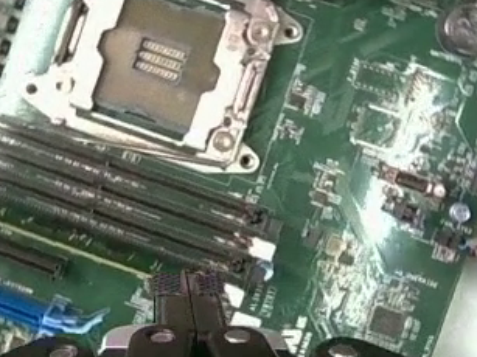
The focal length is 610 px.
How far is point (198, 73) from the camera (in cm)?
25.2
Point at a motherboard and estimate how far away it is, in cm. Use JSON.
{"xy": [112, 55], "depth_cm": 25.4}
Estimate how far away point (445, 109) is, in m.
0.247
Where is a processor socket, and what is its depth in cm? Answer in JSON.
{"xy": [163, 50], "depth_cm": 25.4}
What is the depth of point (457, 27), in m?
0.242
